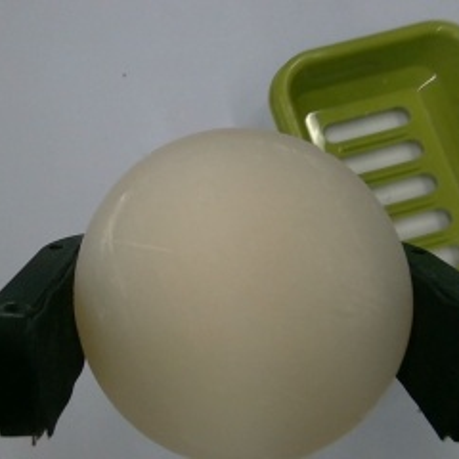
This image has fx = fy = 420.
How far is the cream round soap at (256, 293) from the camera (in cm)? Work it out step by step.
True size ~ 6.2 cm
Opposite edges: (75, 293), (410, 293)
Size in the image = 410 - 75 = 335 px
Distance = focal length * true size / size in the image = 420 * 6.2 / 335 = 7.8 cm
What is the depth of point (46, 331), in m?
0.069
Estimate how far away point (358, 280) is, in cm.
7.3
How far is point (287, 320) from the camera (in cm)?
7.2
